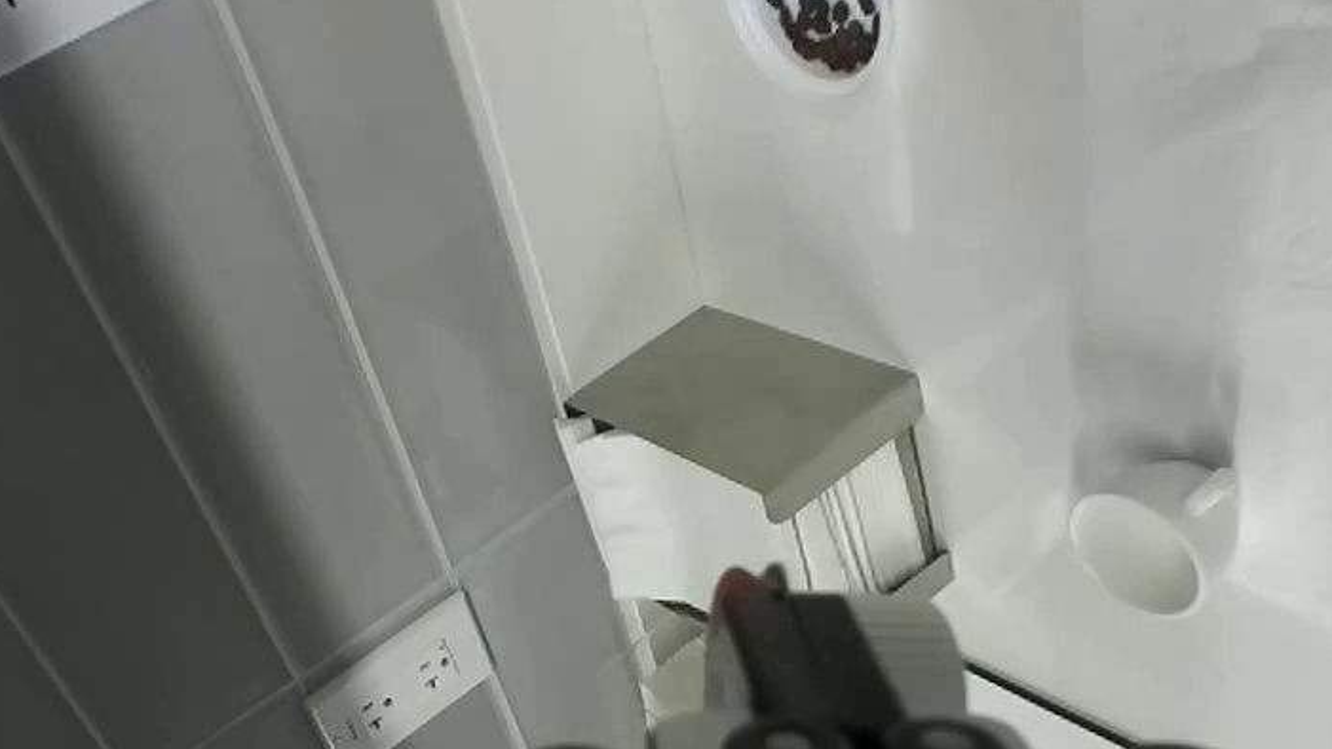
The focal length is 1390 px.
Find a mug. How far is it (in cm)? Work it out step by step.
Position in the image: (1156, 519)
Opposite edges: (1136, 609), (1166, 462)
Size in pixels = sqrt((1166 - 1136)^2 + (609 - 462)^2) = 150 px
Real size ≈ 6.6 cm
Depth = focal length * real size / size in pixels = 1390 * 6.6 / 150 = 61.2 cm
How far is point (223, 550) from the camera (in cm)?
71.2
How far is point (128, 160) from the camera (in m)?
0.611
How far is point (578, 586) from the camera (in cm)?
87.2
